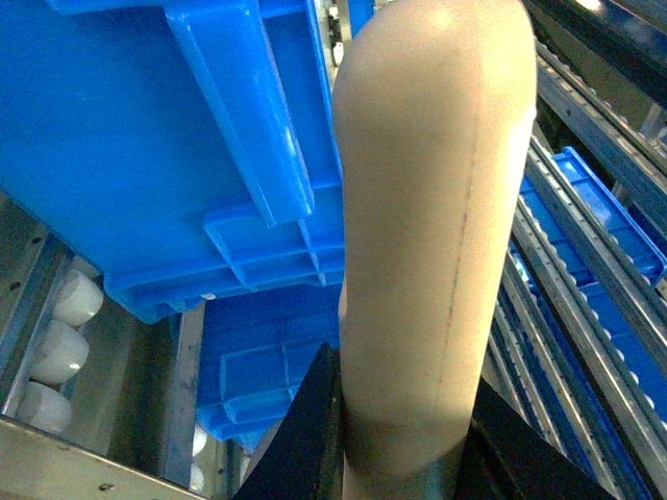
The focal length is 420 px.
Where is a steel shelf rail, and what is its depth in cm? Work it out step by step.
Pixel: (633, 296)
Opposite edges: (588, 265), (617, 245)
Span in the image = sqrt((617 - 588)^2 + (265 - 245)^2) = 35 px
Physical span: about 4.5 cm
Depth = focal length * physical span / span in the image = 420 * 4.5 / 35 = 54.0 cm
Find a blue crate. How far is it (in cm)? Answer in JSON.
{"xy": [263, 341], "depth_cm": 35.7}
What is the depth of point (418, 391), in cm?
6.6
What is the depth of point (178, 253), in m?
0.239
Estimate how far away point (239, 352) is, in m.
0.350
